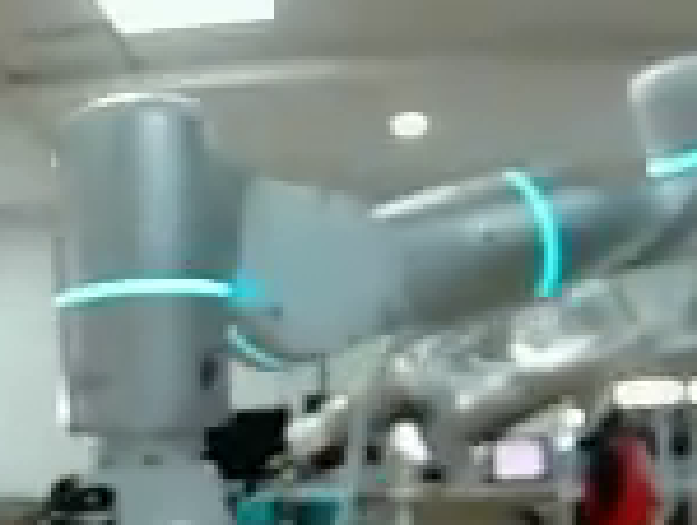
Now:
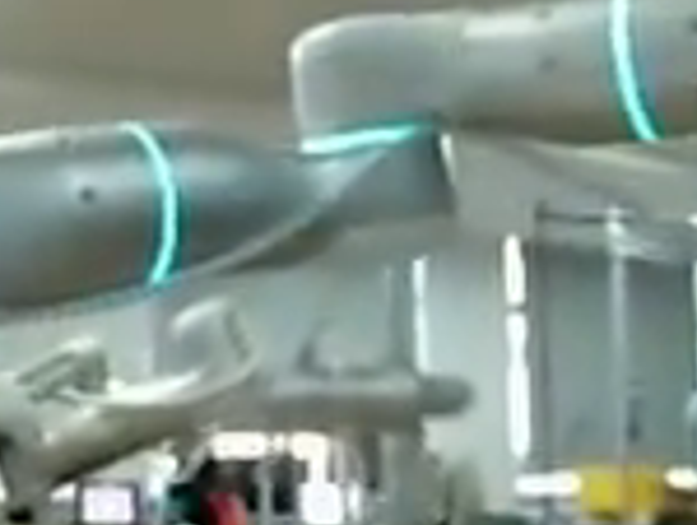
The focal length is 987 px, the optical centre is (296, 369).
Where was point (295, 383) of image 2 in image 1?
[682, 337]
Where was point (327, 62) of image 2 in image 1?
[659, 101]
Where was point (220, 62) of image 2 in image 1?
[583, 27]
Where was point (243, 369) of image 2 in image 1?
[634, 330]
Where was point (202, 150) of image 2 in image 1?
[568, 187]
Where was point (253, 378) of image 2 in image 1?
[643, 337]
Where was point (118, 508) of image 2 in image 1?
[529, 462]
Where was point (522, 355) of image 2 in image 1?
out of view
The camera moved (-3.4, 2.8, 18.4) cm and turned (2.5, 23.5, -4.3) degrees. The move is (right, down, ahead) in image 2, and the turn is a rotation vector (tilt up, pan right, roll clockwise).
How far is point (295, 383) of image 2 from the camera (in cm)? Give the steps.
Match in image 1: (682, 337)
Lens distortion: too large to triangulate
Depth ≈ 188.7 cm
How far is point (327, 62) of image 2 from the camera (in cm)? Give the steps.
Match in image 1: (659, 101)
Lens distortion: too large to triangulate
Depth ≈ 61.3 cm
